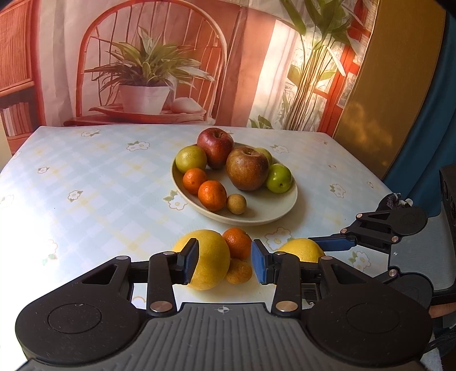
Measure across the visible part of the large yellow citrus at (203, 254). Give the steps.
Physical size ≈ 5.5 cm
Opposite edges: (193, 231), (216, 285)
Size in pixels = √((216 - 193)² + (285 - 231)²) = 59 px
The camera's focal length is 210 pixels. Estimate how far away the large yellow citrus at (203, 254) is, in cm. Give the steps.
Depth = focal length × physical size / size in pixels = 210 × 5.5 / 59 = 19.6 cm
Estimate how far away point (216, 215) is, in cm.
24.9
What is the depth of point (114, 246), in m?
0.218
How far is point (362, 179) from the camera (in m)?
0.458
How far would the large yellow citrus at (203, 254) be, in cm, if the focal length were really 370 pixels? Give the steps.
Depth = focal length × physical size / size in pixels = 370 × 5.5 / 59 = 34.5 cm
